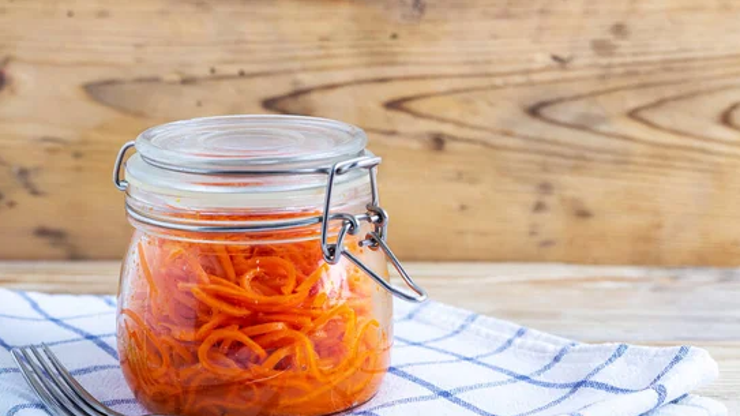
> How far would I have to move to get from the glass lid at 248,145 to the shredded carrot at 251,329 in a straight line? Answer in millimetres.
About 73 millimetres.
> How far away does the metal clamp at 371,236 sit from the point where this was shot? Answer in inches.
About 23.9 inches.
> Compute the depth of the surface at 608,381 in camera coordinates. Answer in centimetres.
About 63.2 centimetres.
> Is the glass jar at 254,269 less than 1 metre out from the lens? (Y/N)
Y.
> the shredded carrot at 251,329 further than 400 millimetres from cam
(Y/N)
Y.
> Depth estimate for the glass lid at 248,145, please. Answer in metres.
About 0.593 metres.
